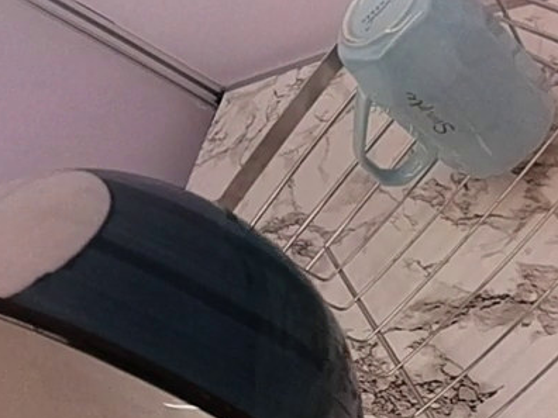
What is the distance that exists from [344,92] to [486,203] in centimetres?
21.6

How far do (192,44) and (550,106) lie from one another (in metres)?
0.530

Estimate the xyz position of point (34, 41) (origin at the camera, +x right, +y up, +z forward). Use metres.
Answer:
(-0.359, 0.241, 0.620)

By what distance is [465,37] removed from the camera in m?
0.196

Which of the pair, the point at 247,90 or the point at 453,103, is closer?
the point at 453,103

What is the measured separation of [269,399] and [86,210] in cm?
3.9

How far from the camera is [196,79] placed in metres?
0.743

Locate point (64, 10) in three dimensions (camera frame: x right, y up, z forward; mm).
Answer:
(-318, 287, 624)

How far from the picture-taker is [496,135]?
228 mm

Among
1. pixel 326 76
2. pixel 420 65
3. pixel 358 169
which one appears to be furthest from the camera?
pixel 358 169

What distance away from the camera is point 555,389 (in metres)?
0.206

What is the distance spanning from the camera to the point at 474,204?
294 mm

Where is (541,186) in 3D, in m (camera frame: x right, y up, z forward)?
(0.155, 0.014, 0.259)

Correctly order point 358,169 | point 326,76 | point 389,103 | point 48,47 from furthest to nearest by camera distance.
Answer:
point 48,47
point 358,169
point 326,76
point 389,103

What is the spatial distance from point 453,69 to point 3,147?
24.12 inches

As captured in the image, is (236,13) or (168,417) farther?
(236,13)

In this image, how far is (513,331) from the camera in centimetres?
24.0

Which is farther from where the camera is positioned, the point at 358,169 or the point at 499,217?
the point at 358,169

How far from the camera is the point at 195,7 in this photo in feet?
1.812

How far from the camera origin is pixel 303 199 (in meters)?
0.445

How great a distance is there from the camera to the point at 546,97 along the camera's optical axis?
0.759 ft

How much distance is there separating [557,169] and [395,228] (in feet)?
0.411

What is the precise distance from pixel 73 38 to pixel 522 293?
2.215ft
